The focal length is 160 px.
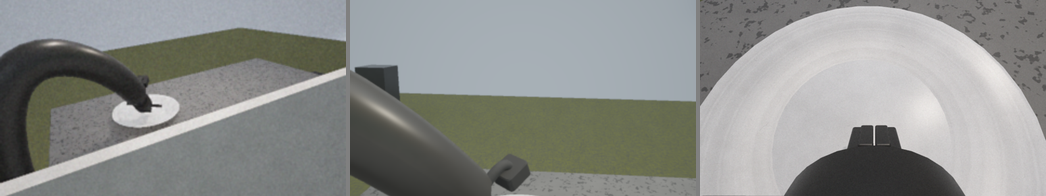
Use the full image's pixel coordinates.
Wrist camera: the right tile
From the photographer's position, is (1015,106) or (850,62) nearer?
(1015,106)

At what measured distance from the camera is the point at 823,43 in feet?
0.525

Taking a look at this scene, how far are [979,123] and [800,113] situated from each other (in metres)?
0.149

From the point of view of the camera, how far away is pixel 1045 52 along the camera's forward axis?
160 mm

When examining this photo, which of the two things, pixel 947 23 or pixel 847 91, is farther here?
pixel 947 23

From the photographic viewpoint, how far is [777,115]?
0.138 m

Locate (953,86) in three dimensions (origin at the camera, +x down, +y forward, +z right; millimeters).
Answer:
(-10, 138, 71)

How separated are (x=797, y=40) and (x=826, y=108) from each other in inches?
2.99

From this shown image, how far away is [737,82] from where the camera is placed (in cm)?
13.6

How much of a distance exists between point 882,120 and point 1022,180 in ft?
0.326

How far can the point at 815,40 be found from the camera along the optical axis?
15.9cm

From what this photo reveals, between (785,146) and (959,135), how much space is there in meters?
0.140

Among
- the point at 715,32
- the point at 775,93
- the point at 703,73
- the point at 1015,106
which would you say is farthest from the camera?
the point at 715,32

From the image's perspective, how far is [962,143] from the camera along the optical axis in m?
0.122

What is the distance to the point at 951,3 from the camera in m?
0.194

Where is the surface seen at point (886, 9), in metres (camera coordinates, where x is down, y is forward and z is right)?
(-0.090, 0.160, 0.014)

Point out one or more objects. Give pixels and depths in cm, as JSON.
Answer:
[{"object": "plate", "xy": [868, 83], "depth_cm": 14.8}]

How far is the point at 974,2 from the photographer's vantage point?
0.194 meters
